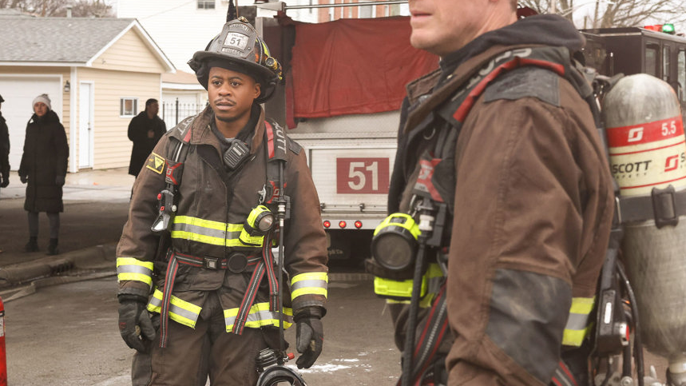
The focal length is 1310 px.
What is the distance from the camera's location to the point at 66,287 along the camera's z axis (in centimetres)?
1407

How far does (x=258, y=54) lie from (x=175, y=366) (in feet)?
4.37

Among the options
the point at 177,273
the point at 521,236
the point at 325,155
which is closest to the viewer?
the point at 521,236

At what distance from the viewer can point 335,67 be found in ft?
44.1

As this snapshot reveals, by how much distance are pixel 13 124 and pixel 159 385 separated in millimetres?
34644

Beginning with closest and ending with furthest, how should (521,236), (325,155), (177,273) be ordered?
(521,236)
(177,273)
(325,155)

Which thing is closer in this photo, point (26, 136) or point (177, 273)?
point (177, 273)

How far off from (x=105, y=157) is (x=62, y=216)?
1925cm

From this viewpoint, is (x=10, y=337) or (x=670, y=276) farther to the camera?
(x=10, y=337)

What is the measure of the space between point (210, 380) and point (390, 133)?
26.5 feet

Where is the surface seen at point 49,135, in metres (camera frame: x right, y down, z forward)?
(-3.60, -0.70, 16.09)

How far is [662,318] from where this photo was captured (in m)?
2.66

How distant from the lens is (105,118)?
41223mm

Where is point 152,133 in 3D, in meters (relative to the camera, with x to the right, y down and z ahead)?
(-2.79, -0.86, 19.20)

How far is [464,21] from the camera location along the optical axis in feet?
8.71

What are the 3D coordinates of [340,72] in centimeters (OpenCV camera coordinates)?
(-2, -123, 1344)

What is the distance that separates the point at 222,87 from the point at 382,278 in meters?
2.87

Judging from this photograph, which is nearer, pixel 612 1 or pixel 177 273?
pixel 177 273

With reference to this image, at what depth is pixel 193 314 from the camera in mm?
5276

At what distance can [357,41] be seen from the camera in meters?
13.4

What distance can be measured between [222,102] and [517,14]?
282cm

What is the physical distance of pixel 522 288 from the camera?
232cm

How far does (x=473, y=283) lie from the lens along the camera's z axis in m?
2.37
